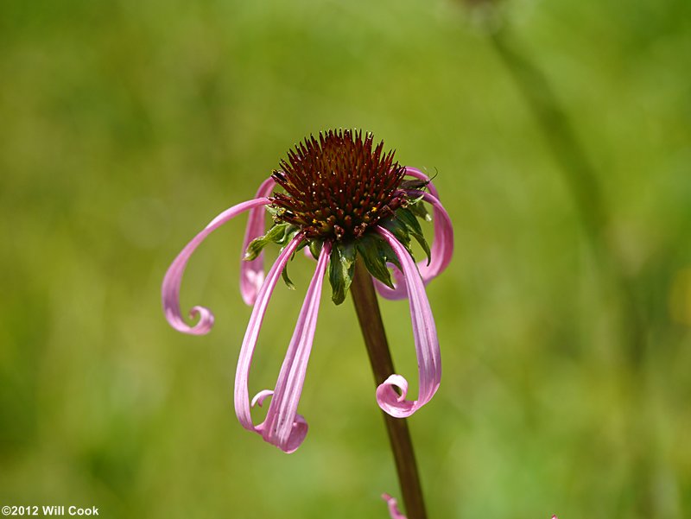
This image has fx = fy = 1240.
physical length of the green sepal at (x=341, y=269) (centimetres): 1.2
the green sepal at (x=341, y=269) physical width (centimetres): 0.5
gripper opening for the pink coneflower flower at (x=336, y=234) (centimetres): 6.7
